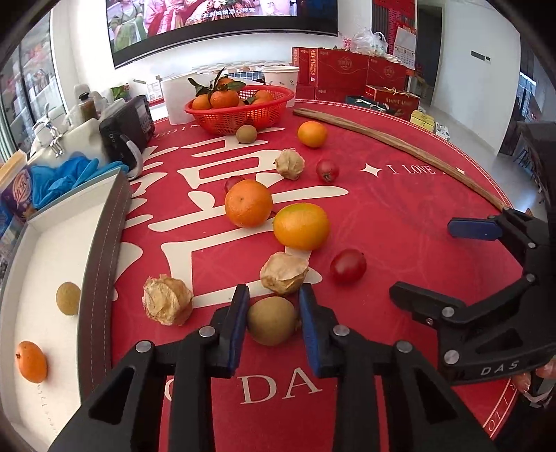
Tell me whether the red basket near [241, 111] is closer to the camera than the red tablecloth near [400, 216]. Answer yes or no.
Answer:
no
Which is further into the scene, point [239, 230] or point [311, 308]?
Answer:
Point [239, 230] lies farther out.
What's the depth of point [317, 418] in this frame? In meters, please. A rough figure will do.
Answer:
0.08 m.
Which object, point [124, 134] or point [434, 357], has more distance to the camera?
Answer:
It would be point [124, 134].
